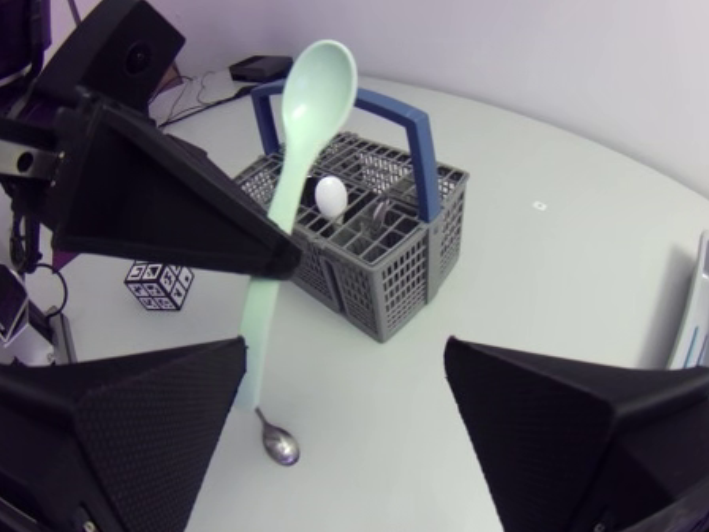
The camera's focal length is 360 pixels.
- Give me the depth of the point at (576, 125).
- 0.569 m
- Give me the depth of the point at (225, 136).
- 0.758 m
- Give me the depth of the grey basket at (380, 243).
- 0.282 m
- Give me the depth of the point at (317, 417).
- 0.311 m
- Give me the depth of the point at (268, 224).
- 0.108 m
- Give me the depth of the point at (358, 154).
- 0.375 m
